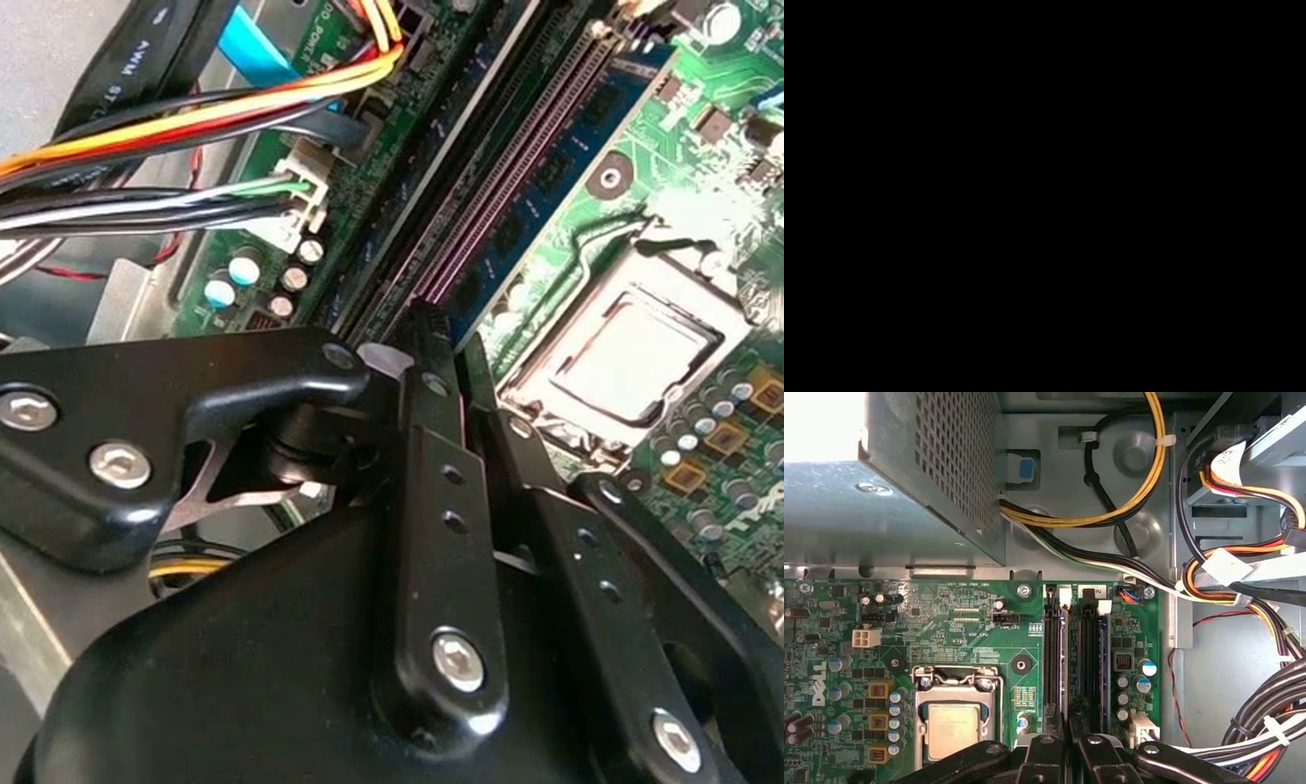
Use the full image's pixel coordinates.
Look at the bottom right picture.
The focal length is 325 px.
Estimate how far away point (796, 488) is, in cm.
6.4
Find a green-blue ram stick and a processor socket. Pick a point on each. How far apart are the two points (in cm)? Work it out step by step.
Green-blue ram stick: at (1104, 670), depth ≈ 16.8 cm
Processor socket: at (951, 727), depth ≈ 18.3 cm
Offset in the image plane ≈ 9.1 cm
Depth offset = 18.3 - 16.8 = 1.5 cm
Straight-line distance = √(offset in the image plane² + depth offset²) = √(9.1² + 1.5²) = 9.2 cm
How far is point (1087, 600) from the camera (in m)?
0.177
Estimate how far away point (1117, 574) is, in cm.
19.3
